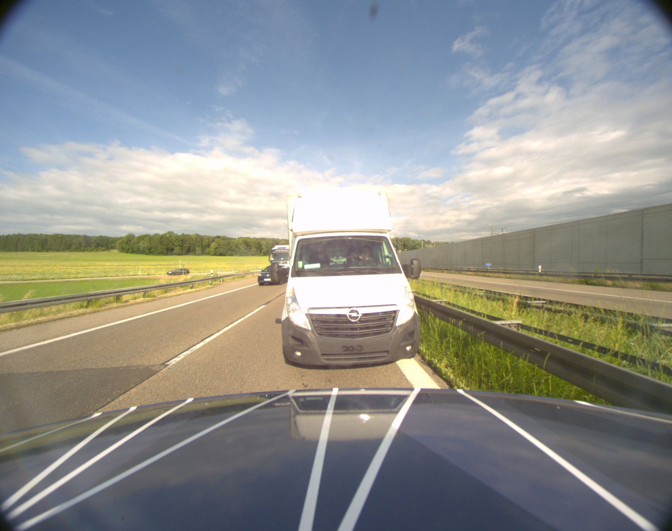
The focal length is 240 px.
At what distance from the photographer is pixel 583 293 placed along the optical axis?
1307 cm

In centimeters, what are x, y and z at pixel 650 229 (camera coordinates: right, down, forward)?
(2434, -277, 1877)

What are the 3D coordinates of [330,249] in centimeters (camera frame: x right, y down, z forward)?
(-10, -29, 445)

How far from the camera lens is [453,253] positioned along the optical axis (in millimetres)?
48735

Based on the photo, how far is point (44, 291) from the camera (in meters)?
29.9

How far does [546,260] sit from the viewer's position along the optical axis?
27813mm

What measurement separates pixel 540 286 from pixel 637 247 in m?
10.8

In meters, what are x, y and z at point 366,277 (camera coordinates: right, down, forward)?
(0.44, 0.17, 3.42)

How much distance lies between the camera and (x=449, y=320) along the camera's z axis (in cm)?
397

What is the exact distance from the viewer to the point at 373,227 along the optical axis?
4.33 m

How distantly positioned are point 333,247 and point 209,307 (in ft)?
27.6

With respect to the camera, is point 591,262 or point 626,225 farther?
point 591,262

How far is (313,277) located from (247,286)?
17536mm

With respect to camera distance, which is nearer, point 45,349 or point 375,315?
point 375,315

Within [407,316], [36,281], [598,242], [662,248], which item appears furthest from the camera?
[36,281]

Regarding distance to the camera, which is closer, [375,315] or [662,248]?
[375,315]

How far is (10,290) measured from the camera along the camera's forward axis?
3189cm

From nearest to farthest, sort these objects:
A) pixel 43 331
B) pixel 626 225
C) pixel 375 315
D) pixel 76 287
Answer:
1. pixel 375 315
2. pixel 43 331
3. pixel 626 225
4. pixel 76 287

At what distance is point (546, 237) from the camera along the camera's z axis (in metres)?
27.9

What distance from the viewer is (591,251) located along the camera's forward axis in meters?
23.0

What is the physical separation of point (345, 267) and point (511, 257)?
37313mm

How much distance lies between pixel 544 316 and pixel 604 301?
30.3 ft

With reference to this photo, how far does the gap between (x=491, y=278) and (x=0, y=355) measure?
3106 cm
